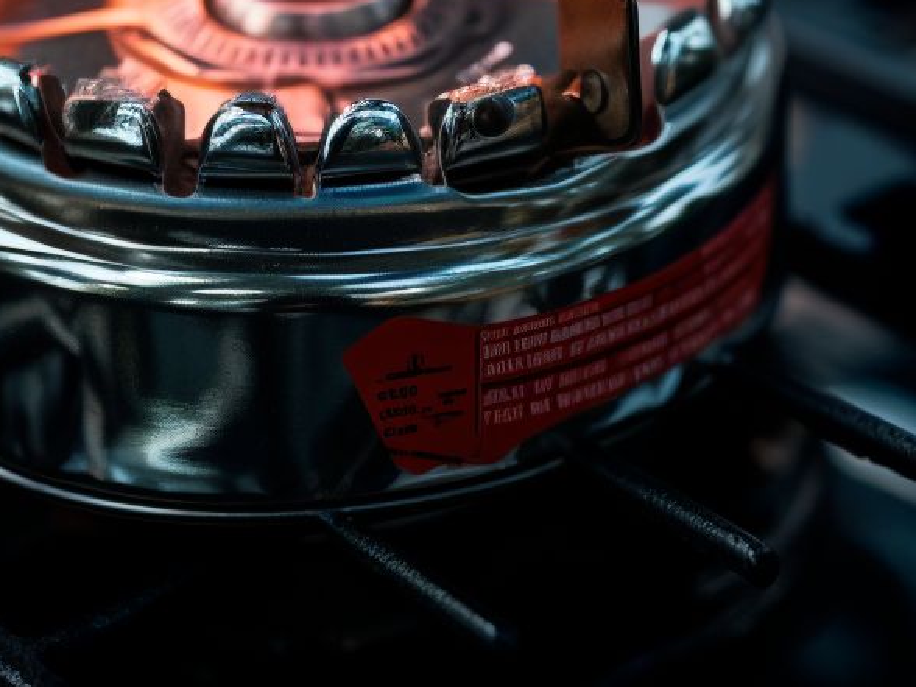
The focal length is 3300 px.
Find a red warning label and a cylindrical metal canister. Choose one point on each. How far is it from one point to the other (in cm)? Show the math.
Red warning label: pixel (550, 354), depth ≈ 38.4 cm
Cylindrical metal canister: pixel (296, 184), depth ≈ 37.3 cm
Difference across the image ≈ 3.5 cm
Depth difference = 38.4 - 37.3 = 1.1 cm
Straight-line distance = sqrt(difference across the image^2 + depth difference^2) = sqrt(3.5^2 + 1.1^2) = 3.7 cm
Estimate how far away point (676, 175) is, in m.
0.392
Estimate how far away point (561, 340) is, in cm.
38.4
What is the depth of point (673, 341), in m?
0.397
